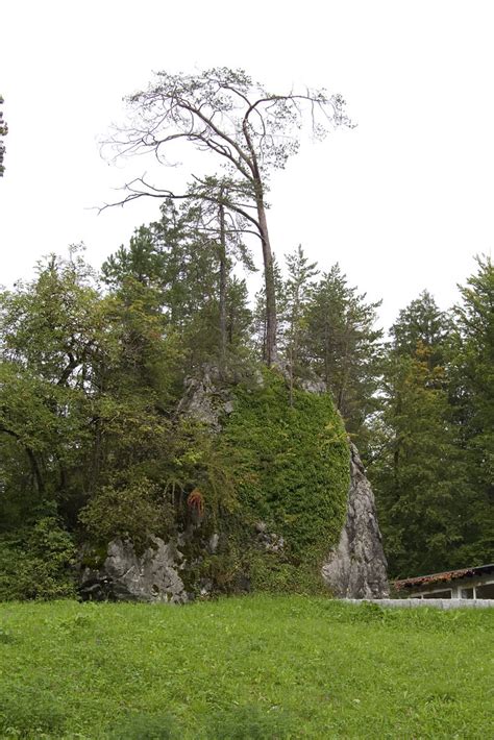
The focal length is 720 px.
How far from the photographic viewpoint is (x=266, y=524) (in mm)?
18609

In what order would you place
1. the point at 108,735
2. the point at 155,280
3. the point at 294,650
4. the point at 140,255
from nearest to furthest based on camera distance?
the point at 108,735 < the point at 294,650 < the point at 155,280 < the point at 140,255

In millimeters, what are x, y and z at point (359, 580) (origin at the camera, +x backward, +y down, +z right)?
(-19344, 5622, 3000)

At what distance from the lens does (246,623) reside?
12.6 m

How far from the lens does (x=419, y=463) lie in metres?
29.4

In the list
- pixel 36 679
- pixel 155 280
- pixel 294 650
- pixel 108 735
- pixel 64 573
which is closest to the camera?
pixel 108 735

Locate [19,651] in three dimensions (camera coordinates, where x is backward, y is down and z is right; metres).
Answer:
(-8.77, 3.42, -2.76)

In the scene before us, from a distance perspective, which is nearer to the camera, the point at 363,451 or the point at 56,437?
the point at 56,437

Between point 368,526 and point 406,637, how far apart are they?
8227mm

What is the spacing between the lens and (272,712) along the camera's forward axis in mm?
7789

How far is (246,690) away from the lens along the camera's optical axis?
28.4ft

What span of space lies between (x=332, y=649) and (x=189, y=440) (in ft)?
26.1

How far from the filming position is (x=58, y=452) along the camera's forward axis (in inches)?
691

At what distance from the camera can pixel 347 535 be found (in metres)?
19.7

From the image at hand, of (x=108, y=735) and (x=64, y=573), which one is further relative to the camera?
(x=64, y=573)

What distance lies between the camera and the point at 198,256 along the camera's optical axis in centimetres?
2305

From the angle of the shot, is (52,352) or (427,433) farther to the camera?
(427,433)

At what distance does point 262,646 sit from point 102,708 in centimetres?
380

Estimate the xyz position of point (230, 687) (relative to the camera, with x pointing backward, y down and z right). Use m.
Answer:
(-8.62, 3.78, -0.19)

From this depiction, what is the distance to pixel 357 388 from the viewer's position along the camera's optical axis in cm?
3130

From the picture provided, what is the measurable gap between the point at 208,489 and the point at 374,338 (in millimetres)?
16402

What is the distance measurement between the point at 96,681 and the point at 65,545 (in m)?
8.39

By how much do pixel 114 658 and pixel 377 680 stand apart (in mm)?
3446
